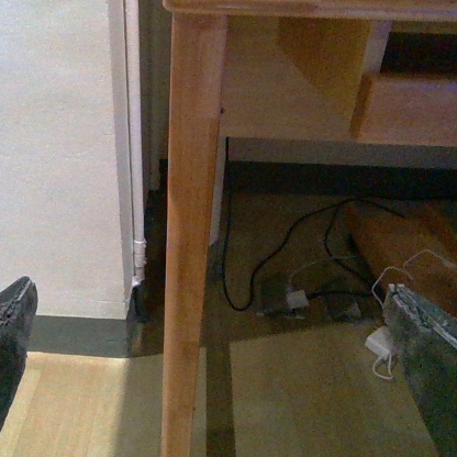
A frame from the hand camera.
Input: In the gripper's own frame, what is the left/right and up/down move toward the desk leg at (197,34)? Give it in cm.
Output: You'd move 0.9 cm to the right and 2.1 cm up.
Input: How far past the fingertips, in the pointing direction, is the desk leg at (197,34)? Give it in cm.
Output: Looks like 23.7 cm.
